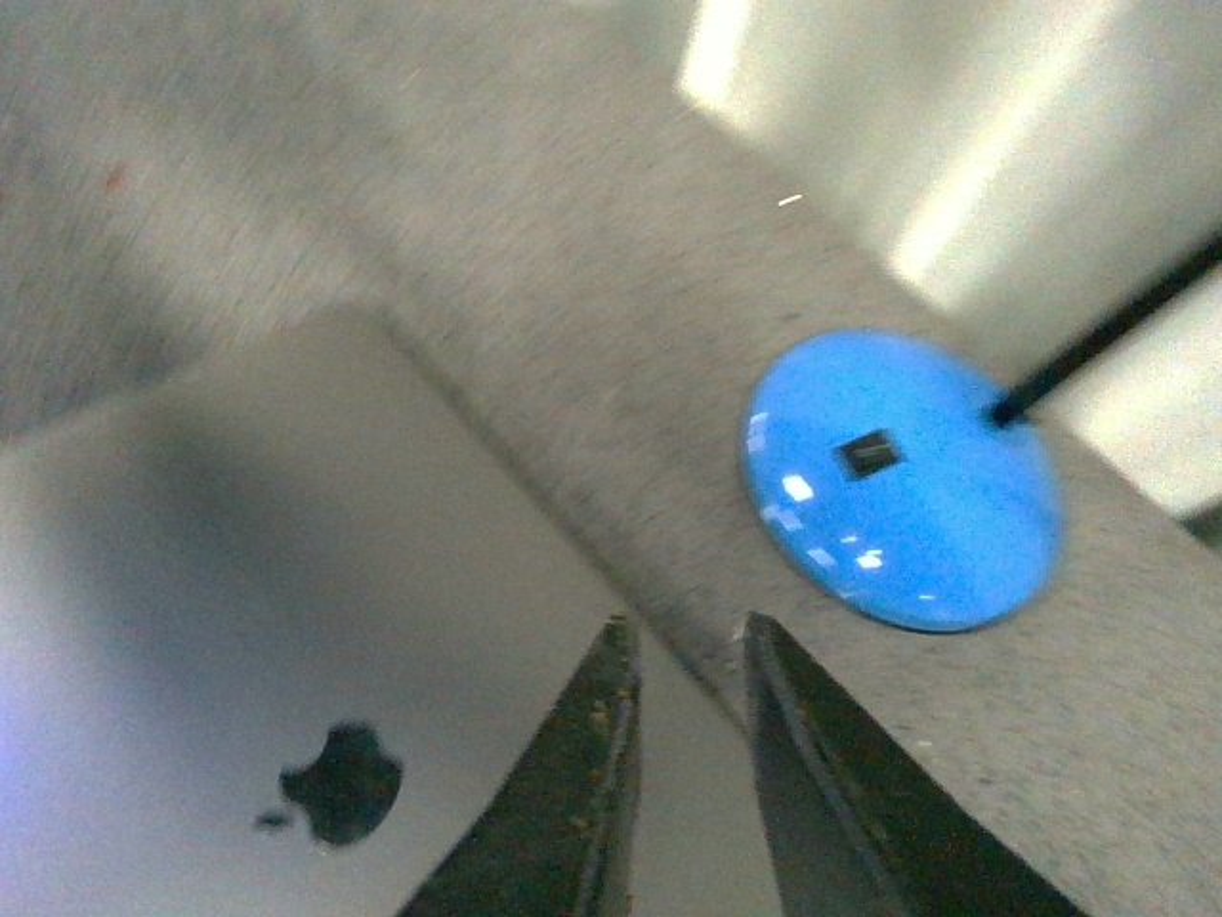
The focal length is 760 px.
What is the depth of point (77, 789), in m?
0.198
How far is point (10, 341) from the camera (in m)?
0.265
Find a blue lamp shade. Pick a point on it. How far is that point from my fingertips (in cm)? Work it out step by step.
Where the fingertips would meet: pixel (671, 638), depth ~ 10.0 cm
Blue lamp shade: pixel (919, 507), depth ~ 28.4 cm
Ahead = object depth - fingertip depth = 28.4 - 10.0 = 18.4 cm
Right of the fingertips ~ 10.7 cm
Down from the fingertips ~ -0.8 cm
Total distance = sqrt(ahead**2 + right**2 + down**2) = sqrt(18.4**2 + 10.7**2 + (-0.8)**2) = 21.3 cm
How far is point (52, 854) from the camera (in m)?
0.191
